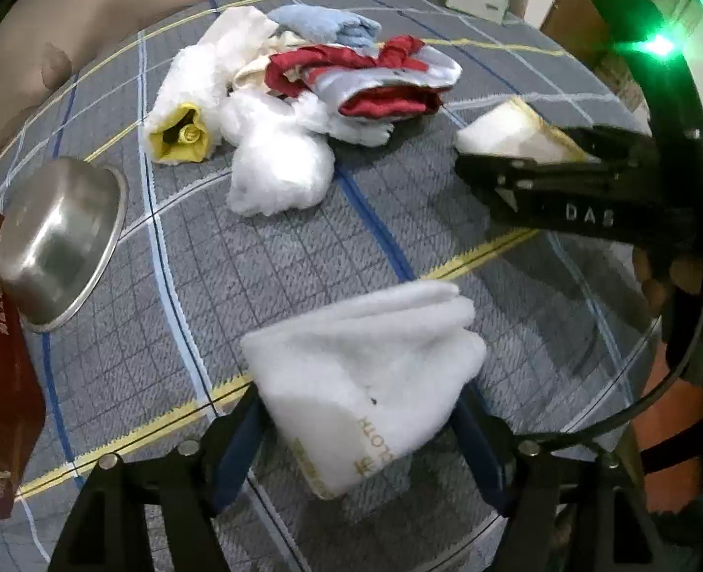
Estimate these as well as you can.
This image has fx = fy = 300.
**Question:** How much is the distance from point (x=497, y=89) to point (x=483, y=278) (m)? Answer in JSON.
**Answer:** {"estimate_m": 0.200}

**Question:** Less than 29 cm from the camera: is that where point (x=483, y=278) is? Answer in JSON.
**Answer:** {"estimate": true}

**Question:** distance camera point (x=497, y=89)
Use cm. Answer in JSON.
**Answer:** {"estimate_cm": 20.8}

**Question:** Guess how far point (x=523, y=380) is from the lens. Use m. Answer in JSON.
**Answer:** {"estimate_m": 0.122}

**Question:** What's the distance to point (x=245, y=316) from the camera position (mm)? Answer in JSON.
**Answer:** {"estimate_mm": 124}

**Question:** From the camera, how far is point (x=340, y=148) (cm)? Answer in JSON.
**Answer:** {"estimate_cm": 16.0}

